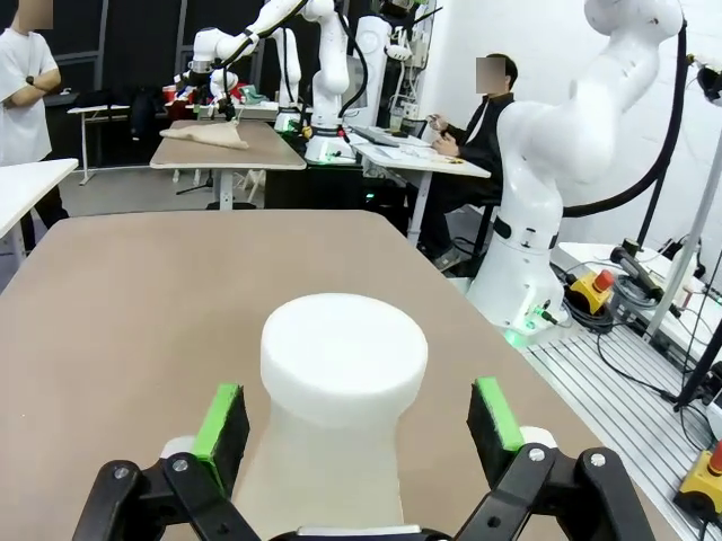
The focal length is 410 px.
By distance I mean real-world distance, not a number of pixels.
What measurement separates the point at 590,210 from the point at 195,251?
0.665 metres

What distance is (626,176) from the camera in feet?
7.211

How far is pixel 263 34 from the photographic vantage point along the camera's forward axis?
1.315m

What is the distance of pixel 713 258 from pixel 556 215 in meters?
1.822

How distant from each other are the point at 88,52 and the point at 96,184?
153.2cm

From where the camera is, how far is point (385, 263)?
57.0cm

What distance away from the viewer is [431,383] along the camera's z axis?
14.28 inches

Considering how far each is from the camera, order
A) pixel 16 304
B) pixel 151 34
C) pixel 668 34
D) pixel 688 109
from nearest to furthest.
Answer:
1. pixel 16 304
2. pixel 668 34
3. pixel 688 109
4. pixel 151 34

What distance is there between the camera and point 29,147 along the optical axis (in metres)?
1.409

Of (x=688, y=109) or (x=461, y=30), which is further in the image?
(x=461, y=30)

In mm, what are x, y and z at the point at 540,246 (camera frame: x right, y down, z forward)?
(302, -51, 637)

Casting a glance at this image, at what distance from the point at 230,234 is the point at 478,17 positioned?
13.518ft

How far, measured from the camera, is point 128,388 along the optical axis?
0.967 ft

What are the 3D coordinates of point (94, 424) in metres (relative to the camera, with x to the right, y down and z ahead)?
(-0.204, 0.113, 0.253)

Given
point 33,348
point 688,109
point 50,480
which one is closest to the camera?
point 50,480

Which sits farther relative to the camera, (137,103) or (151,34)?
(151,34)

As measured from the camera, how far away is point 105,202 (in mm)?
2992

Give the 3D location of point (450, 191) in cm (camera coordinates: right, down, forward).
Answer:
(53.3, -50.4, 232.5)

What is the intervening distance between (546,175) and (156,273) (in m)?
0.587

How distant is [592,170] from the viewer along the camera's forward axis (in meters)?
0.510

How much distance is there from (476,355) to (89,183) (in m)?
4.174

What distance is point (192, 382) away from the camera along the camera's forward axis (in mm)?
319

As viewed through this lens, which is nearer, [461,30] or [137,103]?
[137,103]
